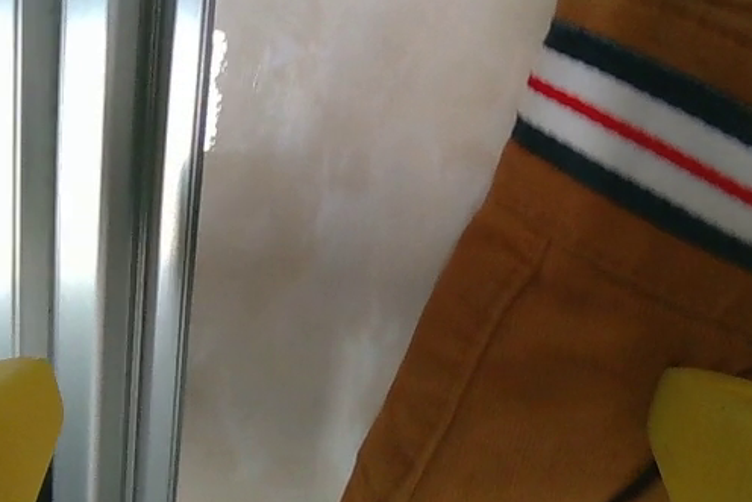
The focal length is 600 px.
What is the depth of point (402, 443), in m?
0.112
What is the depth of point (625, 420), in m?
0.102
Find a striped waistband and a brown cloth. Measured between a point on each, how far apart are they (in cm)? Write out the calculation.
Striped waistband: at (696, 161), depth ≈ 9.3 cm
Brown cloth: at (567, 299), depth ≈ 10.2 cm
Offset across the image ≈ 2.9 cm
Depth offset = 10.2 - 9.3 = 0.9 cm
Straight-line distance = √(offset across the image² + depth offset²) = √(2.9² + 0.9²) = 3.0 cm
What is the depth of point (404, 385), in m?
0.113
